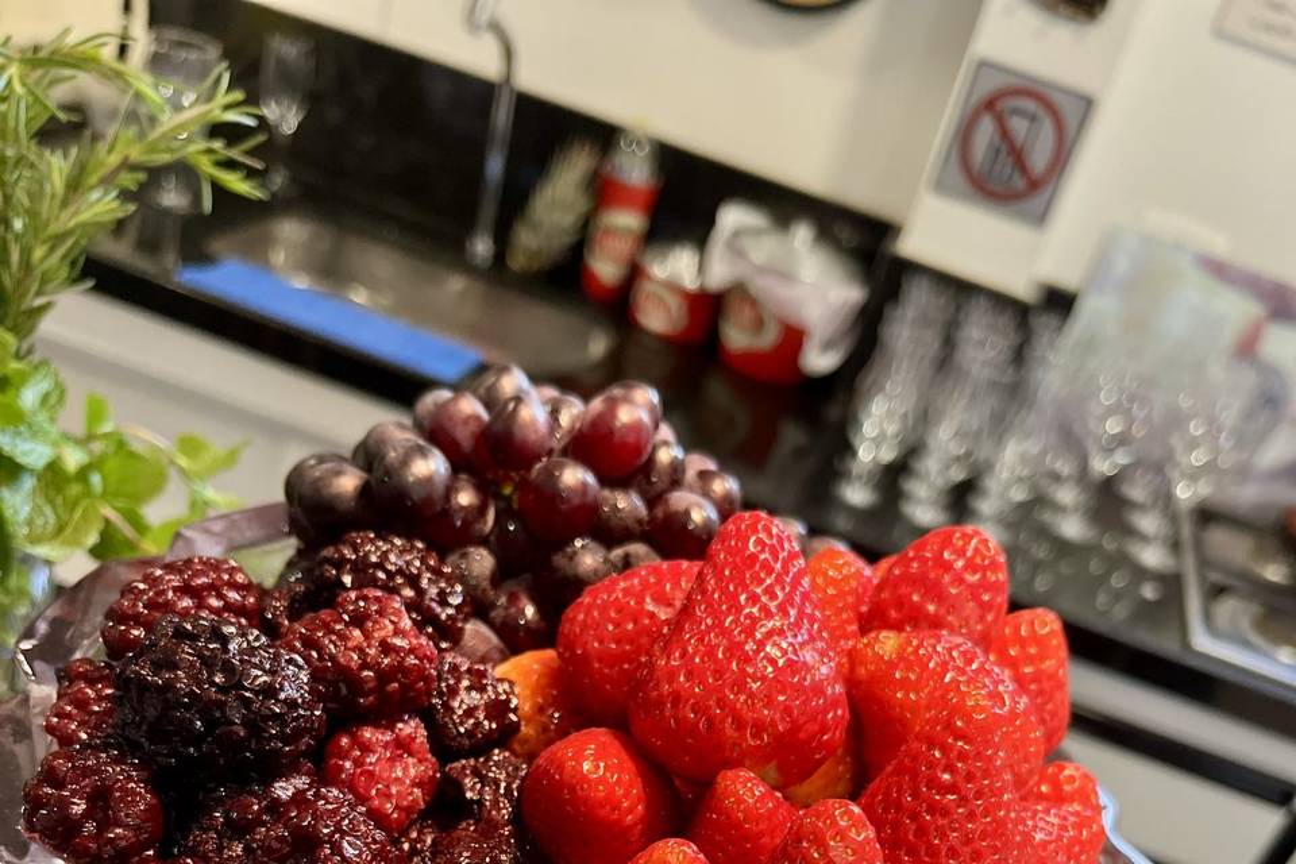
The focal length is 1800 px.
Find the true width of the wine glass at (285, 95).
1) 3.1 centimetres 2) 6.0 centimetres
2) 6.0 centimetres
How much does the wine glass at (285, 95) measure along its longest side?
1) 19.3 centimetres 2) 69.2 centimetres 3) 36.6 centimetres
1) 19.3 centimetres
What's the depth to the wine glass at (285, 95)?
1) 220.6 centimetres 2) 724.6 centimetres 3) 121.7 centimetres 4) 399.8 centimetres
1) 220.6 centimetres
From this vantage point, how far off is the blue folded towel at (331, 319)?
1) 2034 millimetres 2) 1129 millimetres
1) 2034 millimetres
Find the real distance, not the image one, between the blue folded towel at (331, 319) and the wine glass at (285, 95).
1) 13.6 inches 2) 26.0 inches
1) 13.6 inches
